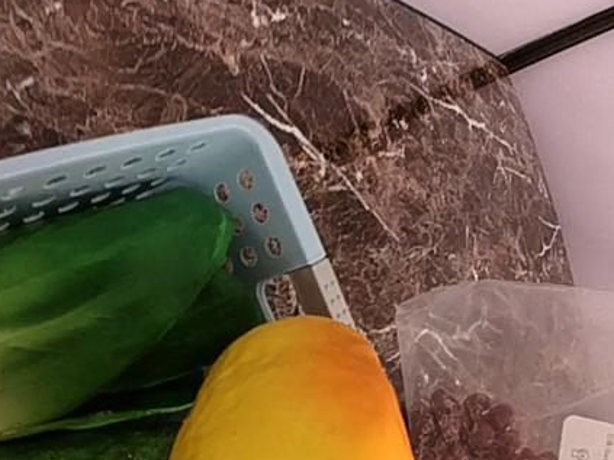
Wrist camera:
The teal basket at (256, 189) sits 19.8 centimetres from the camera.
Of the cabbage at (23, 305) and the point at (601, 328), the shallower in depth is the cabbage at (23, 305).
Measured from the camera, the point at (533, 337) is 25.4 centimetres away.
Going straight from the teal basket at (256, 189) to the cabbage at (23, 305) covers 10.1 centimetres.
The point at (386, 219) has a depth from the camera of 39.0 centimetres.
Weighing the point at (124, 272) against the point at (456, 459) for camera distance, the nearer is the point at (124, 272).
